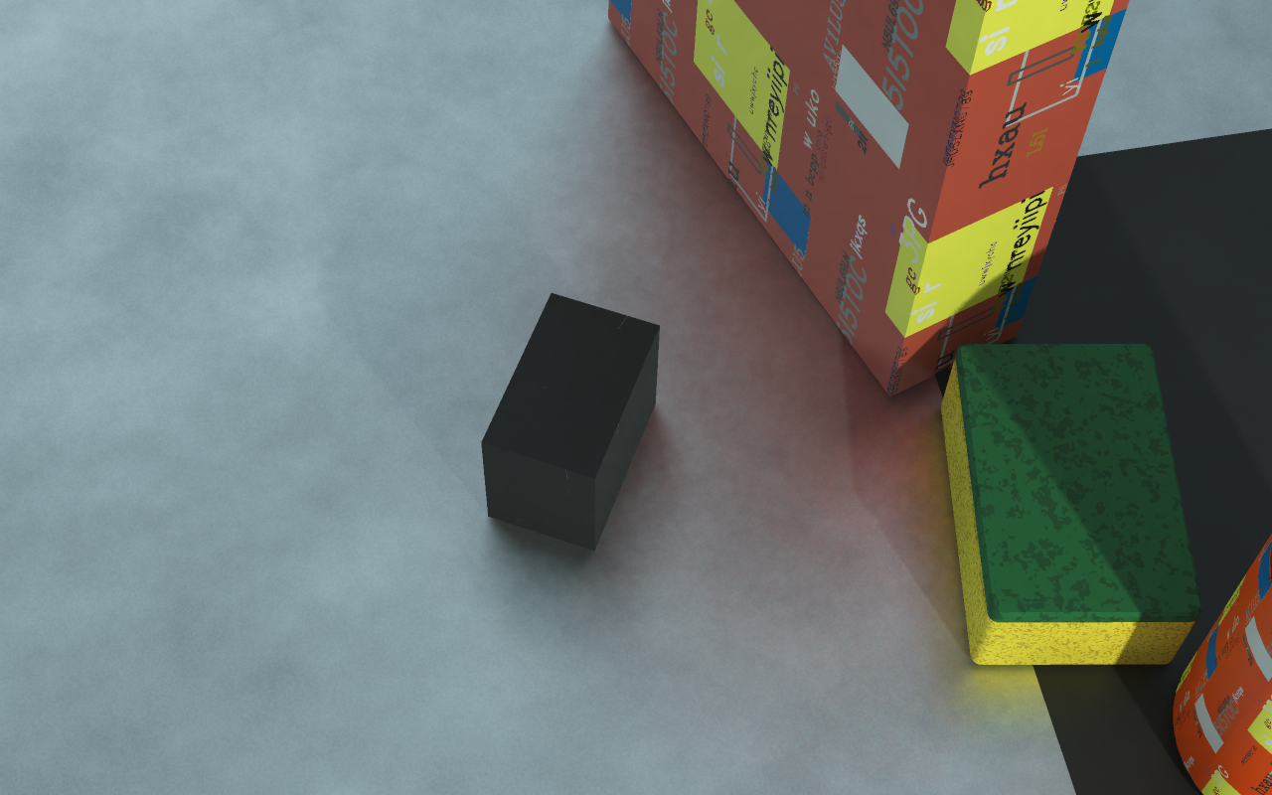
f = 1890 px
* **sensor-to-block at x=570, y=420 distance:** 23 in
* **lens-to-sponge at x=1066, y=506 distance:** 23 in
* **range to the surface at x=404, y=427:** 25 in
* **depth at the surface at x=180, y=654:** 24 in
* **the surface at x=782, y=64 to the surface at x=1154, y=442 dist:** 7 in
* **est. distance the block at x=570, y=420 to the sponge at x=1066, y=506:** 6 in
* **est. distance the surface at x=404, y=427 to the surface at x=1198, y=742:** 11 in
